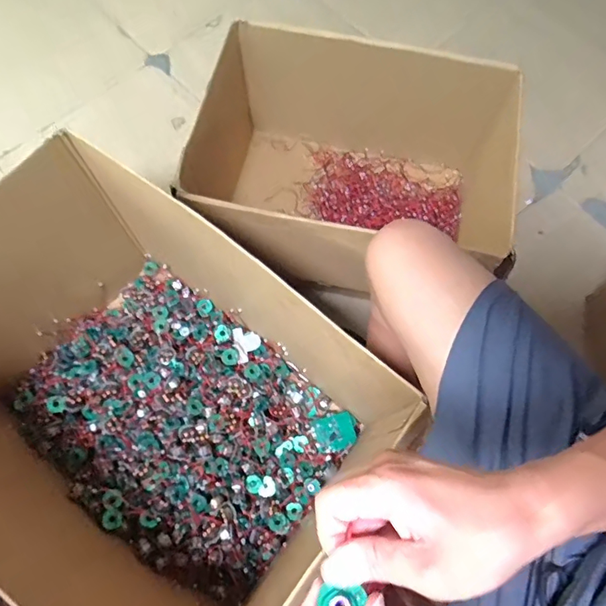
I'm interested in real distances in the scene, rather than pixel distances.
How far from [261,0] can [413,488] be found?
1.528 m

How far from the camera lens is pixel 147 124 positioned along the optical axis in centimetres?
117.0

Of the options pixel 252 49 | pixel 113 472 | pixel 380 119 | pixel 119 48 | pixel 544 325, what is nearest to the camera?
pixel 544 325

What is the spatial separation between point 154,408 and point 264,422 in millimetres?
213

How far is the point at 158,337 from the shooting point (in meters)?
0.991

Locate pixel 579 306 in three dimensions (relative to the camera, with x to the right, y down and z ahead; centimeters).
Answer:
(68.9, 0.9, 116.8)

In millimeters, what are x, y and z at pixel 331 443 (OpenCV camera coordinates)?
(57, 286, 949)

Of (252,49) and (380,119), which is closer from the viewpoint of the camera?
(252,49)

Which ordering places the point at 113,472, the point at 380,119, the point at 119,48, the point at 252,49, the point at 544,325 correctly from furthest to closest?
the point at 119,48 → the point at 380,119 → the point at 252,49 → the point at 113,472 → the point at 544,325

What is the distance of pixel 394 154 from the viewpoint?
1184 millimetres

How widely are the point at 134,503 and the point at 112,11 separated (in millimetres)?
1363

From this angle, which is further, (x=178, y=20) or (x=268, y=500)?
(x=178, y=20)

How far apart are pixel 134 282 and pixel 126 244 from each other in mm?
103

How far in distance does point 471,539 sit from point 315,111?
108.7 centimetres

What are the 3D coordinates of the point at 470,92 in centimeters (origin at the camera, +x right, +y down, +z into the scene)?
(33.8, -42.5, 94.5)

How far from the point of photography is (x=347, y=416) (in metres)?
0.976

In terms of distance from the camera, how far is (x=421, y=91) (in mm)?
1010

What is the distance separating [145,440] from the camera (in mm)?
879

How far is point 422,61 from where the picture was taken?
93.7 centimetres

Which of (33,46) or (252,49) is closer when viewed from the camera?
(252,49)

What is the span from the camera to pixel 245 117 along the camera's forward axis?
1.157m

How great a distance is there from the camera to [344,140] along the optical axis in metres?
1.205

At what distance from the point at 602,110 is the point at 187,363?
1.414 meters
